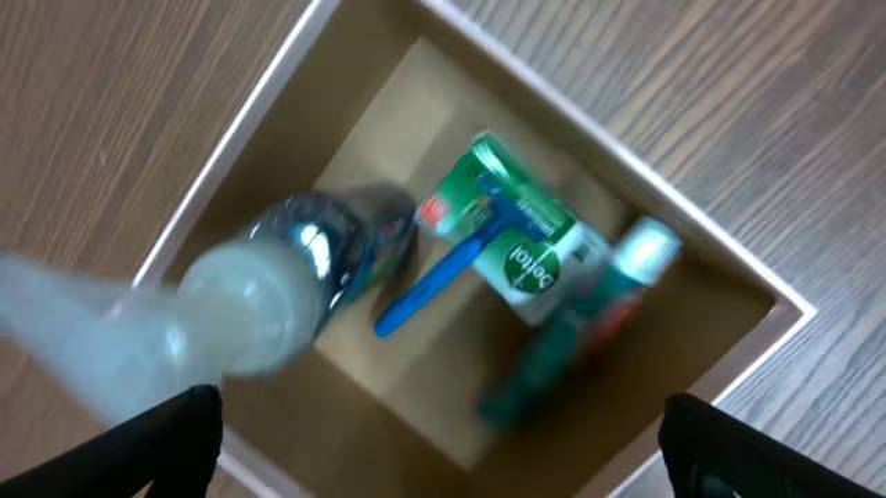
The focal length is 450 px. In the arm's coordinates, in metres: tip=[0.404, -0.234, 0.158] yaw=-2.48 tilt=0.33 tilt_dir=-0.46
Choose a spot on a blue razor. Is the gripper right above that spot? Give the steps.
Blue razor: pixel (443, 270)
Where the gripper would land: (482, 275)
Error right in the picture ≈ -0.018 m
Error up in the picture ≈ 0.004 m
Picture right, in the arm's axes = (cos(yaw), sin(yaw)) = (cos(-2.48), sin(-2.48)) = (-0.789, -0.614)
Picture up, in the arm's axes = (-sin(yaw), cos(yaw)) = (0.614, -0.789)
Move = error right × picture right + error up × picture up = -0.018 × (-0.789, -0.614) + 0.004 × (0.614, -0.789) = (0.017, 0.008) m
New position = tip + move = (0.404, -0.234) + (0.017, 0.008) = (0.421, -0.226) m
Distance to move = √(0.017² + 0.008²) = 0.019 m
Lined up (within 0.02 m)? 0.019 < 0.02, so yes
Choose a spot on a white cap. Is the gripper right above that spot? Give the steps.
White cap: pixel (647, 251)
Where the gripper would land: (482, 275)
Error right in the picture ≈ 0.076 m
Error up in the picture ≈ 0.017 m
Picture right, in the arm's axes = (cos(yaw), sin(yaw)) = (cos(-2.48), sin(-2.48)) = (-0.789, -0.614)
Picture up, in the arm's axes = (-sin(yaw), cos(yaw)) = (0.614, -0.789)
Move = error right × picture right + error up × picture up = 0.076 × (-0.789, -0.614) + 0.017 × (0.614, -0.789) = (-0.050, -0.060) m
New position = tip + move = (0.404, -0.234) + (-0.050, -0.060) = (0.354, -0.294) m
Distance to move = √((-0.050)² + (-0.060)²) = 0.078 m
Lined up (within 0.02 m)? 0.078 ≥ 0.02, so no
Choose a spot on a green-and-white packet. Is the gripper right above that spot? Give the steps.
Green-and-white packet: pixel (522, 238)
Where the gripper would land: (482, 275)
Error right in the picture ≈ 0.020 m
Error up in the picture ≈ 0.020 m
Picture right, in the arm's axes = (cos(yaw), sin(yaw)) = (cos(-2.48), sin(-2.48)) = (-0.789, -0.614)
Picture up, in the arm's axes = (-sin(yaw), cos(yaw)) = (0.614, -0.789)
Move = error right × picture right + error up × picture up = 0.020 × (-0.789, -0.614) + 0.020 × (0.614, -0.789) = (-0.004, -0.028) m
New position = tip + move = (0.404, -0.234) + (-0.004, -0.028) = (0.400, -0.262) m
Distance to move = √((-0.004)² + (-0.028)²) = 0.028 m
Lined up (within 0.02 m)? 0.028 ≥ 0.02, so no
